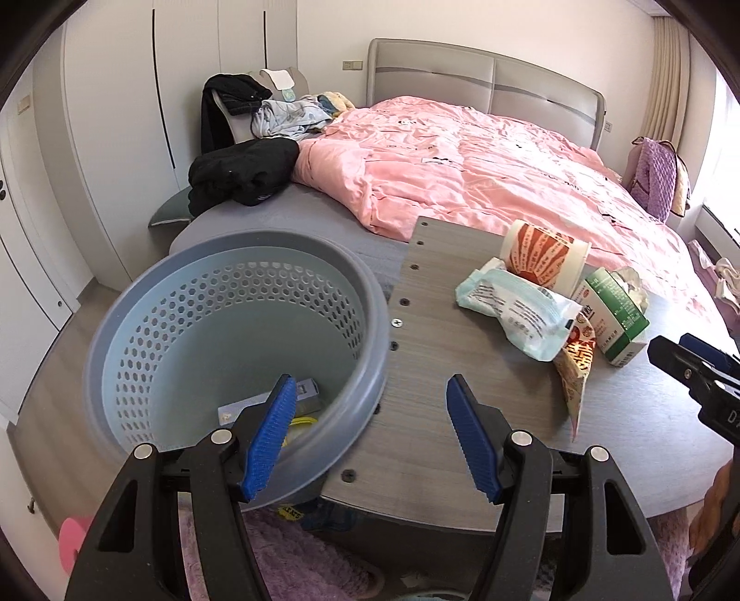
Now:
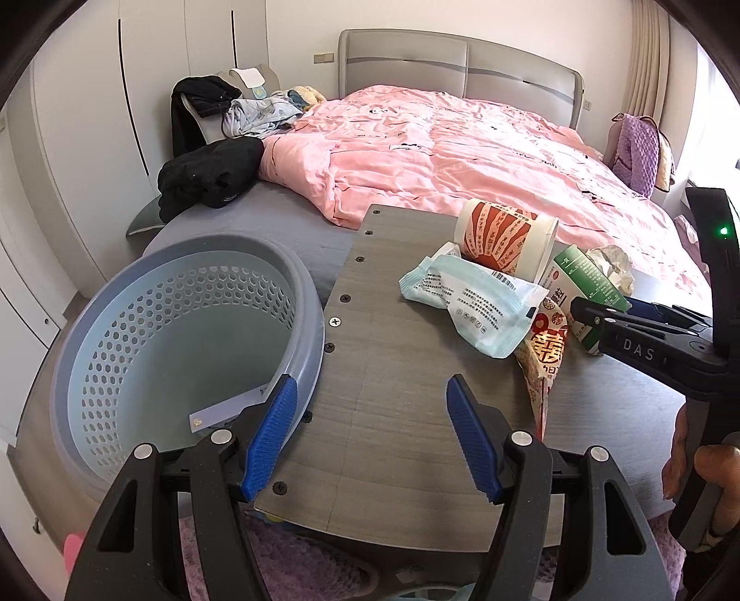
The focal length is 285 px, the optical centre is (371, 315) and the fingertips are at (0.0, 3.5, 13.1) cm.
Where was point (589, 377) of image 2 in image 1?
[611, 384]
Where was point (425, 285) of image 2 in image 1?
[477, 294]
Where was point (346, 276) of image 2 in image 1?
[403, 282]
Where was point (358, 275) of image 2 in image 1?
[414, 281]
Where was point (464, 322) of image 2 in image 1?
[513, 329]
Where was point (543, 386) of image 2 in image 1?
[579, 389]
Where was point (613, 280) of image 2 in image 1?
[634, 300]
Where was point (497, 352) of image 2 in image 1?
[542, 356]
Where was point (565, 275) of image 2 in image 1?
[594, 294]
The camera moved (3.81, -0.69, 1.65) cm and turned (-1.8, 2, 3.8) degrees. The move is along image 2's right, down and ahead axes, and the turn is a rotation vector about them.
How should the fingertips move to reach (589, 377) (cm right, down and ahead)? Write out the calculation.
In image 1: (611, 384)
Lens distortion: too large to triangulate
Estimated depth ≈ 17.2 cm
Right of the camera ≈ 17.1 cm
Down from the camera ≈ 4.8 cm
Offset = (right, down, depth) − fingertips = (17.1, 4.8, 17.2) − (0.0, 3.5, 13.1) = (17.1, 1.3, 4.1) cm
Between the fingers? no
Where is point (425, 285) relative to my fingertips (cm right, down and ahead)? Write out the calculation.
In image 1: (477, 294)
Lens distortion: too large to triangulate
Estimated depth ≈ 21.6 cm
Right of the camera = (x − centre x) × depth ÷ focal length = (425 − 371) × 21.6 ÷ 285 = 4.1 cm
Down from the camera = (y − centre y) × depth ÷ focal length = (285 − 315) × 21.6 ÷ 285 = -2.3 cm
Offset = (right, down, depth) − fingertips = (4.1, -2.3, 21.6) − (0.0, 3.5, 13.1) = (4.1, -5.8, 8.5) cm
Between the fingers? no
